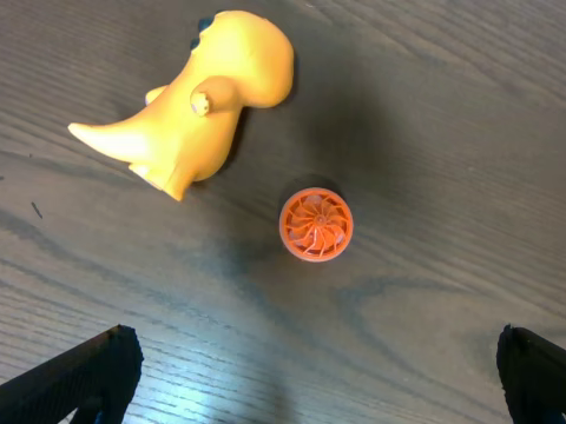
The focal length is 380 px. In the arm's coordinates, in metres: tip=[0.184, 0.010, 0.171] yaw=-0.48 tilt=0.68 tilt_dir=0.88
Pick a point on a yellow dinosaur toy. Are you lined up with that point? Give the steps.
Yellow dinosaur toy: pixel (172, 140)
Going straight down, the gripper lands at: (271, 310)
Gap right in the picture ≈ -0.064 m
Gap up in the picture ≈ 0.100 m
Picture right, in the arm's axes = (cos(yaw), sin(yaw)) = (cos(-0.48), sin(-0.48)) = (0.887, -0.462)
Picture up, in the arm's axes = (-sin(yaw), cos(yaw)) = (0.462, 0.887)
Move = gap right · picture right + gap up · picture up = -0.064 · (0.887, -0.462) + 0.100 · (0.462, 0.887) = (-0.011, 0.118) m
Target = tip + move = (0.184, 0.010) + (-0.011, 0.118) = (0.173, 0.128) m
Distance to move = √((-0.011)² + 0.118²) = 0.119 m
Lined up (within 0.02 m)? 0.119 ≥ 0.02, so no
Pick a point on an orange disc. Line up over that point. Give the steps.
Orange disc: pixel (316, 224)
Going straight down, the gripper lands at: (271, 310)
Gap right in the picture ≈ 0.027 m
Gap up in the picture ≈ 0.058 m
Picture right, in the arm's axes = (cos(yaw), sin(yaw)) = (cos(-0.48), sin(-0.48)) = (0.887, -0.462)
Picture up, in the arm's axes = (-sin(yaw), cos(yaw)) = (0.462, 0.887)
Move = gap right · picture right + gap up · picture up = 0.027 · (0.887, -0.462) + 0.058 · (0.462, 0.887) = (0.051, 0.039) m
Target = tip + move = (0.184, 0.010) + (0.051, 0.039) = (0.235, 0.049) m
Distance to move = √(0.051² + 0.039²) = 0.064 m
Lined up before moving (within 0.02 m)? 0.064 ≥ 0.02, so no
